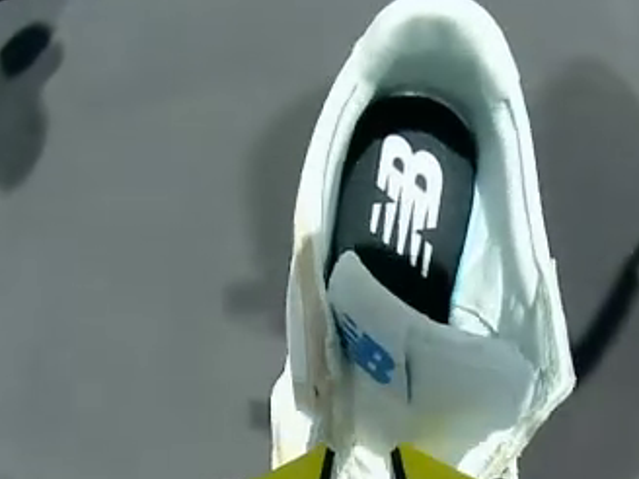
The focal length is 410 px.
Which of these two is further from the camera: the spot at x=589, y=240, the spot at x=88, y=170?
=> spot at x=88, y=170
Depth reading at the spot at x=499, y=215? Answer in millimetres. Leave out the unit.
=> 129
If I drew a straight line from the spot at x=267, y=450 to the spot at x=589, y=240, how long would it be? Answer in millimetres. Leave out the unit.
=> 221
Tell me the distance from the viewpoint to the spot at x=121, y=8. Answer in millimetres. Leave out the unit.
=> 258
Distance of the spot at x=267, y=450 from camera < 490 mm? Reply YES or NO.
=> YES
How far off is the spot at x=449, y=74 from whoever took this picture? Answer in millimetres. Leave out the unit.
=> 126
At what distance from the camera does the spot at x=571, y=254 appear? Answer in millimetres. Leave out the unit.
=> 200
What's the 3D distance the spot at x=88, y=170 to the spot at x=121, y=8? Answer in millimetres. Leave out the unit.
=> 133
